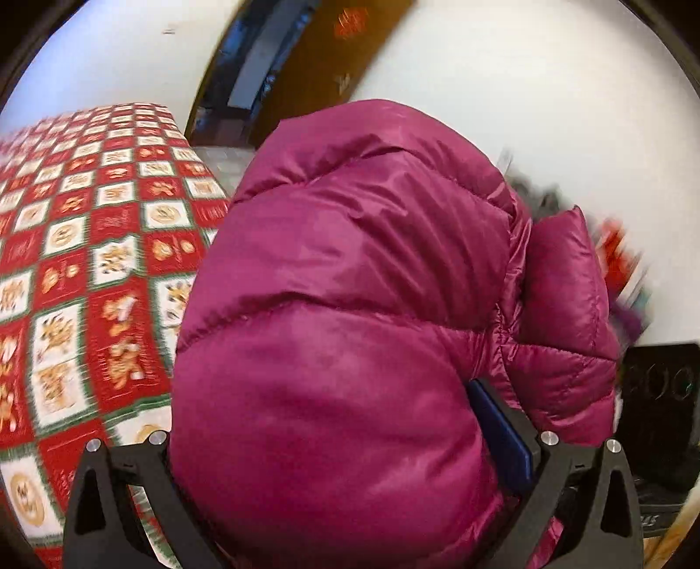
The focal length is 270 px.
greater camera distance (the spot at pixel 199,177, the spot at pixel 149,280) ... the spot at pixel 199,177
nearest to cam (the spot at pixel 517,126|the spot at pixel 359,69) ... the spot at pixel 517,126
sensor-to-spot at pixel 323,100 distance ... 1.78 m
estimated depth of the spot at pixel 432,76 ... 1.25 m
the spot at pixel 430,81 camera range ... 1.28 m
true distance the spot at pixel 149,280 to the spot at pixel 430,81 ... 1.88 m
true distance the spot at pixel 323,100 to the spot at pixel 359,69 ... 0.42 m
